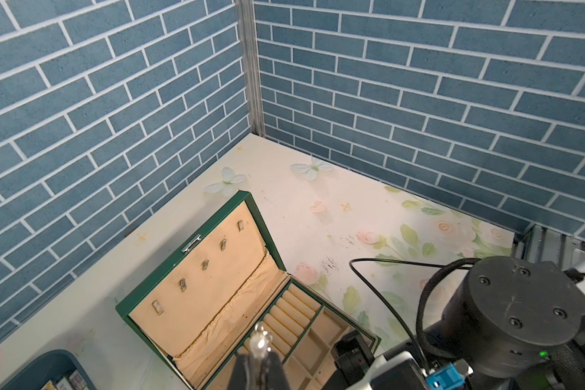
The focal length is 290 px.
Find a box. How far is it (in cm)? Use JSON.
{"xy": [222, 284], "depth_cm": 46.0}
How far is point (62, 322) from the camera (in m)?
0.57
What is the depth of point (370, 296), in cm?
54.1
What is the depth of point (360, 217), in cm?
66.4
